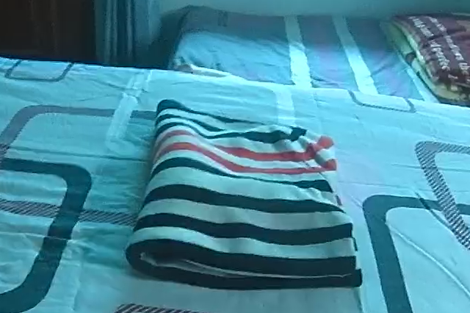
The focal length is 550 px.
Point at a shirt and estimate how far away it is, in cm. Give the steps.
Position in the image: (241, 204)
Endpoints: (145, 185), (352, 229)
Size in pixels = sqrt((352 - 145)^2 + (229 - 185)^2) = 212 px
Actual size ≈ 21.3 cm
Distance = focal length * actual size / size in pixels = 550 * 21.3 / 212 = 55.3 cm
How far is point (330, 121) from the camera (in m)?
0.784
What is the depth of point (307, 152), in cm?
63.9
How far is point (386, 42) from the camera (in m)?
1.966
